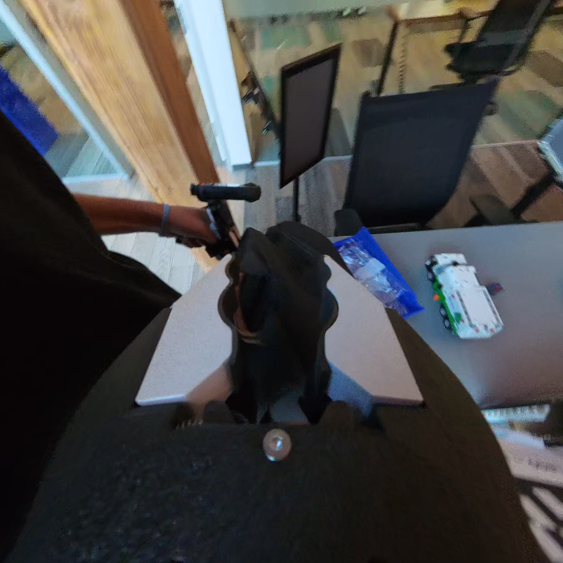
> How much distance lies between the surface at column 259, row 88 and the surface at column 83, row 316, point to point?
7 ft.
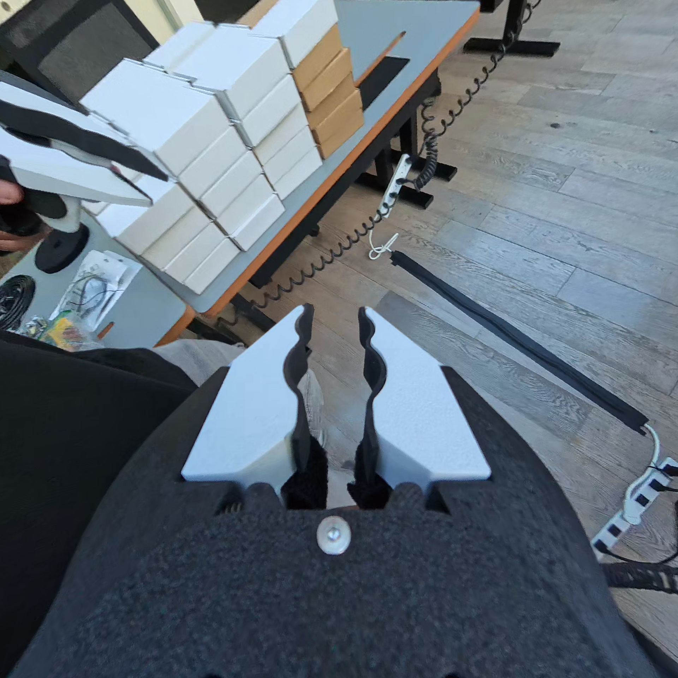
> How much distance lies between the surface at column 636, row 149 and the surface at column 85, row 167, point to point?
7 ft.
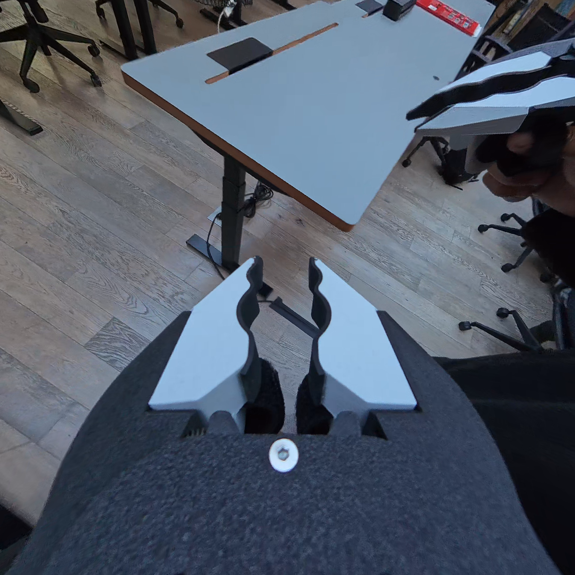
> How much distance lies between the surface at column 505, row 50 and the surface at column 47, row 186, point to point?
10 ft.
